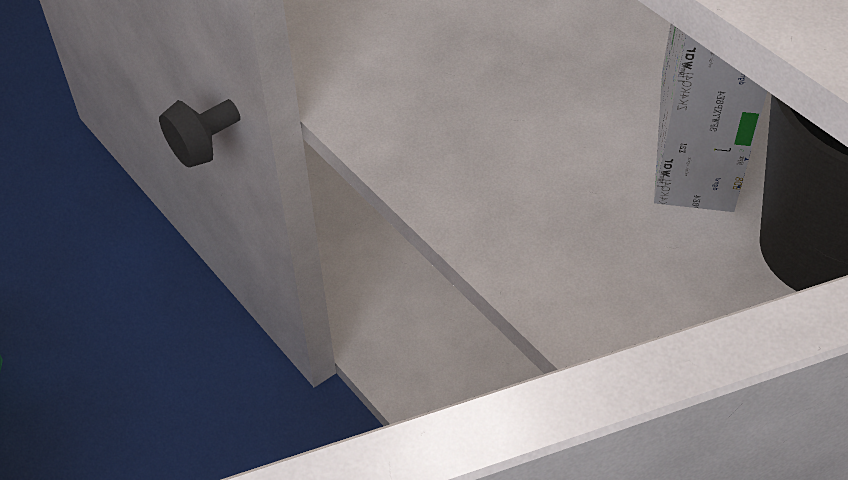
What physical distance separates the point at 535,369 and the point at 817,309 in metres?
0.411

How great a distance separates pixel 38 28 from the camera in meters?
0.803

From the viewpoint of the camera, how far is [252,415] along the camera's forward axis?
610 millimetres

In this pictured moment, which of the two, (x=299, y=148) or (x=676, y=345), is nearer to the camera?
(x=676, y=345)

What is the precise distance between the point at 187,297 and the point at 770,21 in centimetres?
46.1

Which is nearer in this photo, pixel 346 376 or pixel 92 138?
pixel 346 376

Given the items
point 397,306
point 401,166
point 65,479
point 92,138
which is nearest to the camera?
point 401,166

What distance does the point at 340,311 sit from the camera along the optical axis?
63.7 cm

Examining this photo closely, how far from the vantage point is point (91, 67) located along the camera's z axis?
65.3 centimetres

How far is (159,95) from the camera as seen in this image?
57.3 centimetres

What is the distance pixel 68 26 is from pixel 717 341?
0.526 meters

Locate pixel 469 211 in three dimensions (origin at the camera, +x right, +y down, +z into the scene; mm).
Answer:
(17, -11, 450)

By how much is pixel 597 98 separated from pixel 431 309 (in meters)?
0.190

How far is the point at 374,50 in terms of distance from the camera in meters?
0.507

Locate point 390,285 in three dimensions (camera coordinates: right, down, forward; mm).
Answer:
(-18, 25, 648)

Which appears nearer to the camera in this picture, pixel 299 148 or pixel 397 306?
pixel 299 148

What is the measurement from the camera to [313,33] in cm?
51.5

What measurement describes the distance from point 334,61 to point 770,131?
0.192 metres

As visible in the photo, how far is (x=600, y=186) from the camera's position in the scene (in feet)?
1.496

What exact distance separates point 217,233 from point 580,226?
23.7 cm

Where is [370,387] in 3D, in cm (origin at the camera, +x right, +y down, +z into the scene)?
(-2.7, 7.5, 60.7)

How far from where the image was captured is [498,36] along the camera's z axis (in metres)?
0.511

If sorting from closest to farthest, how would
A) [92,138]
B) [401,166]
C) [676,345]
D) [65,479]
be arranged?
[676,345] → [401,166] → [65,479] → [92,138]
